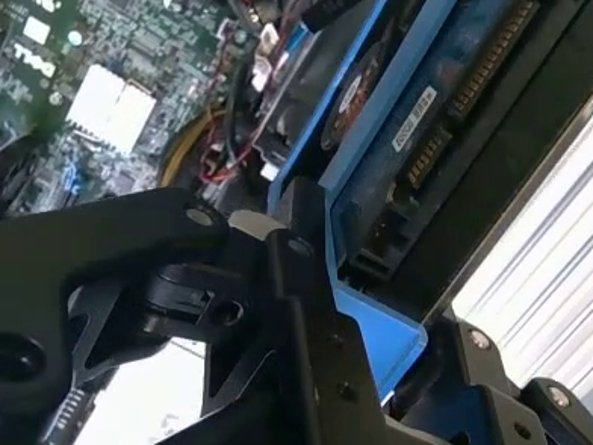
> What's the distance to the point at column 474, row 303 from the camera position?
471 mm.
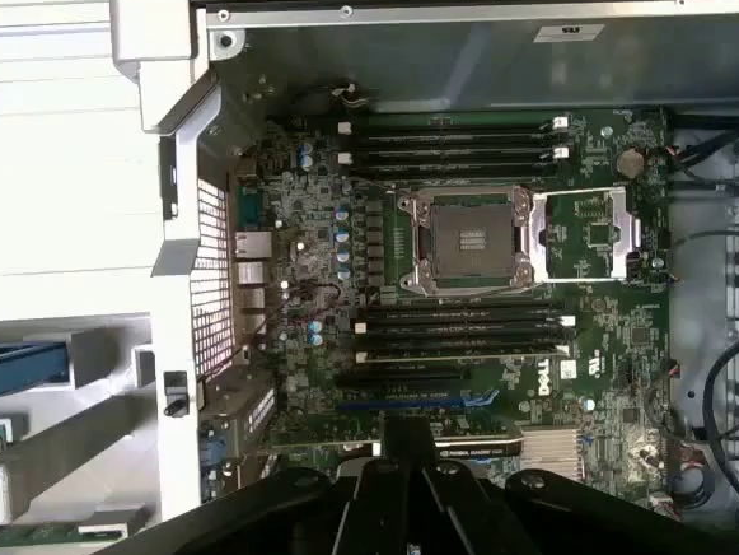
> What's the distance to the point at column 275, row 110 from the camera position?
332 mm.
